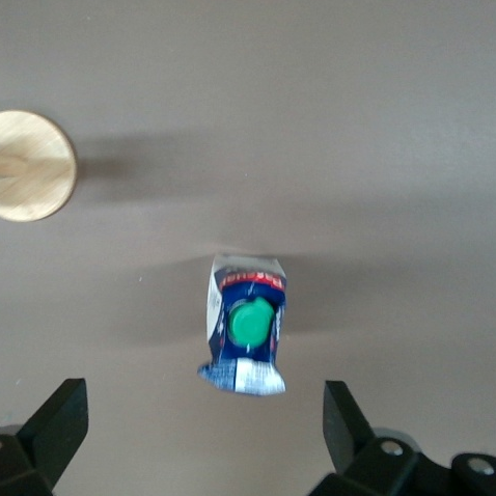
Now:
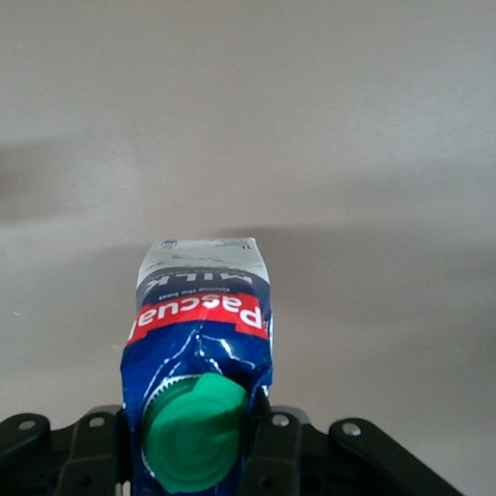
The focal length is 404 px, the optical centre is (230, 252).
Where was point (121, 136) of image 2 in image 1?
[245, 134]
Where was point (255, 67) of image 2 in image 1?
[362, 85]
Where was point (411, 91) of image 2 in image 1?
[488, 114]
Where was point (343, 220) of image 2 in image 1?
[422, 217]
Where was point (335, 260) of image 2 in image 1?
[412, 251]
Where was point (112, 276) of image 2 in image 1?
[224, 251]
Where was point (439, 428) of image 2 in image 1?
[486, 402]
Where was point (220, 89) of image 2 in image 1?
[331, 101]
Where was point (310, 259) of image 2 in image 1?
[391, 249]
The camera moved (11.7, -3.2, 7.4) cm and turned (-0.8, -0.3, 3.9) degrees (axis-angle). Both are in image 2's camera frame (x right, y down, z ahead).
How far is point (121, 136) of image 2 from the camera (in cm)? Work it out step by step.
Same point in image 1: (245, 134)
Lens distortion: small
With the camera's turn undone = (245, 134) rotated by (0.8, 0.3, -3.9) degrees = (239, 127)
Disparity in x = 239 - 121 = 118 px
Pixels from centre = 239 - 230 = 9 px
Depth = (focal length · move right - pixels from centre · move ahead) / disparity = (404 · 11.7 - 9 · 7.4) / 118 = (4726.8 - 66.6) / 118 = 4660.2 / 118 = 39.5 cm
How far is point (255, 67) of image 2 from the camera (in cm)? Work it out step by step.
Same point in image 1: (362, 85)
Lens distortion: small
With the camera's turn undone = (362, 85) rotated by (0.8, 0.3, -3.9) degrees = (353, 69)
Disparity in x = 353 - 255 = 98 px
Pixels from centre = 353 - 230 = 123 px
Depth = (focal length · move right - pixels from centre · move ahead) / disparity = (404 · 11.7 - 123 · 7.4) / 98 = (4726.8 - 910.2) / 98 = 3816.6 / 98 = 38.9 cm
